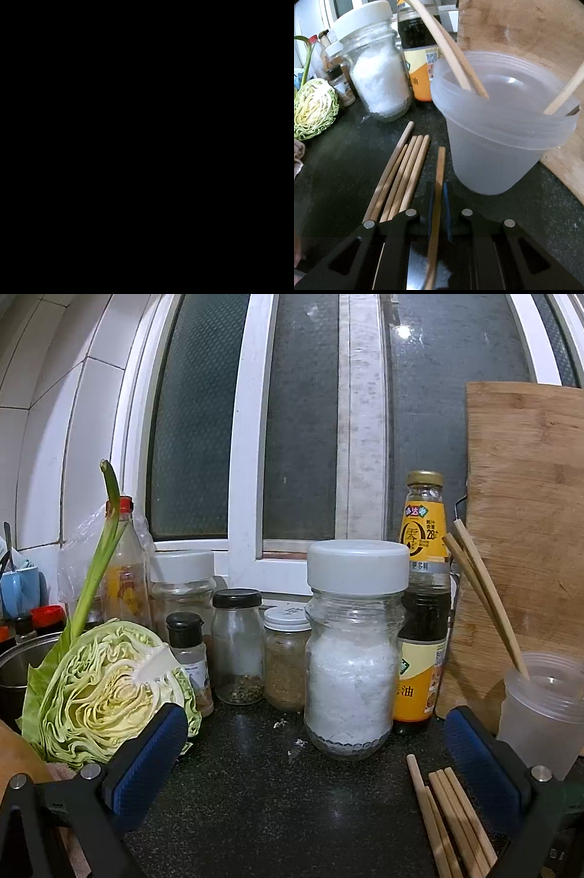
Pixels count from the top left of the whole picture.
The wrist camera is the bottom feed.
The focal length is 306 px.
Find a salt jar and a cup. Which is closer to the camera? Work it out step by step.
Salt jar: at (356, 654), depth ≈ 21.8 cm
Cup: at (549, 714), depth ≈ 14.5 cm
Depths: 14.5 < 21.8
Answer: cup
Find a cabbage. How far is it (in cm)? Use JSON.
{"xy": [106, 688], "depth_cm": 20.2}
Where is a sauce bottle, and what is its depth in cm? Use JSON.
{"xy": [423, 605], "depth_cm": 24.4}
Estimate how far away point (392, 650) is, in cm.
22.9
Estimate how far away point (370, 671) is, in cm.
21.8
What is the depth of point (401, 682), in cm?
26.2
